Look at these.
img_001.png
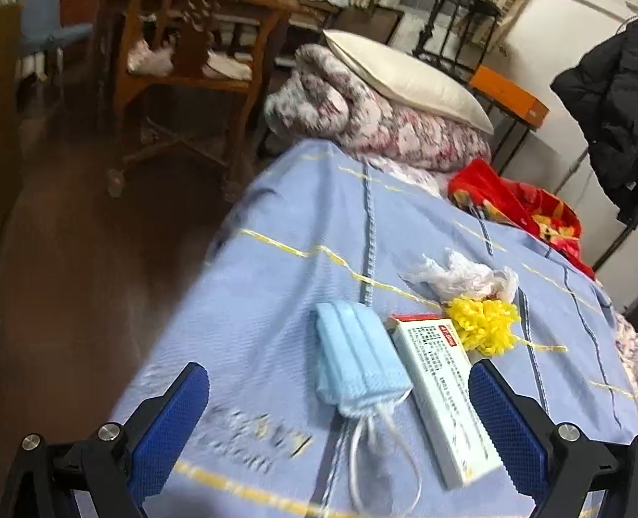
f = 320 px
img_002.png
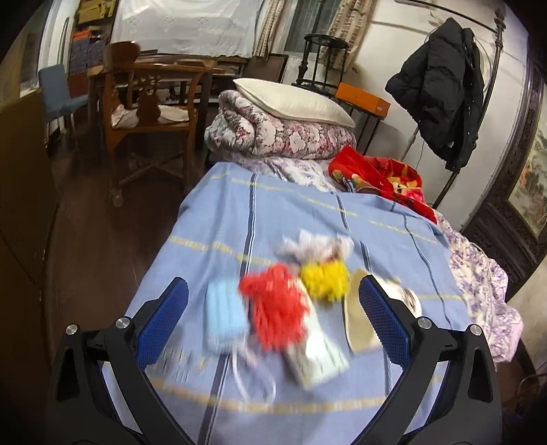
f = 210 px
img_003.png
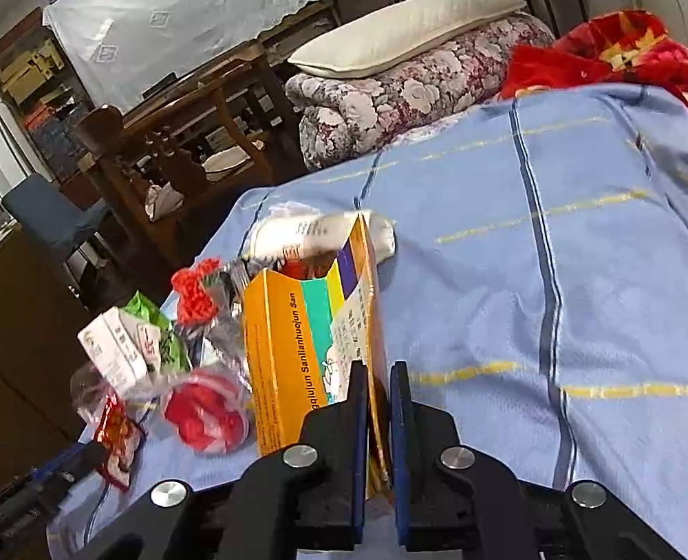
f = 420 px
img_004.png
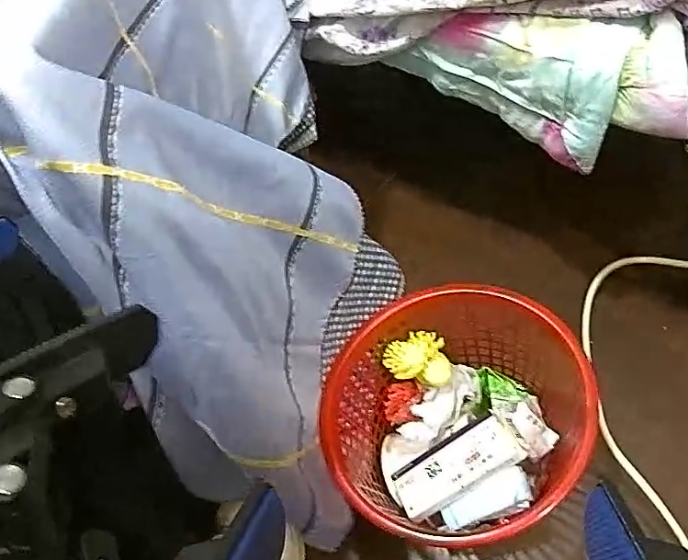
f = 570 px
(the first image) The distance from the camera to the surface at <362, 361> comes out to 14.0 centimeters.
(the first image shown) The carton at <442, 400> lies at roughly 15.2 centimeters from the camera.
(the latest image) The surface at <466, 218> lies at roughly 71.1 centimeters from the camera.
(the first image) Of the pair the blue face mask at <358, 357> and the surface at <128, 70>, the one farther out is the surface at <128, 70>.
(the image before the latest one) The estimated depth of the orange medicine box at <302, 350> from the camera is 15.8 centimeters.
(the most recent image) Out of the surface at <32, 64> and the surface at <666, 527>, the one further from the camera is the surface at <666, 527>.
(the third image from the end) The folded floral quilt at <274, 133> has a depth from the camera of 83.3 centimeters.
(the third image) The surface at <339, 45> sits 106.1 centimeters from the camera.
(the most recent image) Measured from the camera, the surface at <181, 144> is 29.5 centimeters away.
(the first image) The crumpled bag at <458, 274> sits 21.8 centimeters from the camera.
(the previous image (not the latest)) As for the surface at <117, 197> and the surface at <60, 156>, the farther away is the surface at <60, 156>.
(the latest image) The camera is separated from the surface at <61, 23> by 25.1 centimeters.
